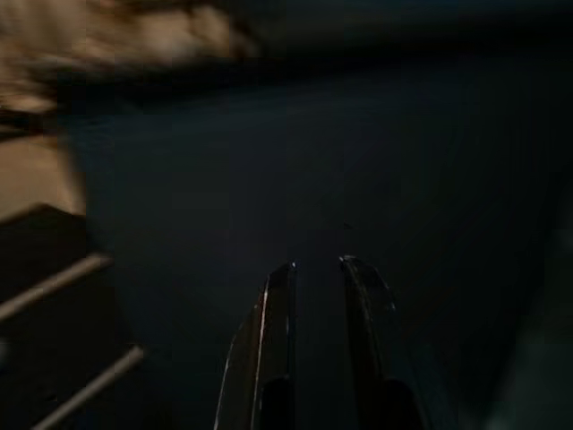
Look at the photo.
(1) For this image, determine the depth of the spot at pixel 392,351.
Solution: Around 7.0 cm.
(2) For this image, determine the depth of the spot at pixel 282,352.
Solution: Around 7.2 cm.
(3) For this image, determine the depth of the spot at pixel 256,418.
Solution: Around 6.3 cm.
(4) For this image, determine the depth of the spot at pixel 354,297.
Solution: Around 8.9 cm.
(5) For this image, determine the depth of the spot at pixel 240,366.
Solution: Around 7.1 cm.
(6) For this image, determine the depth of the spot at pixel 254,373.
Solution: Around 6.9 cm.
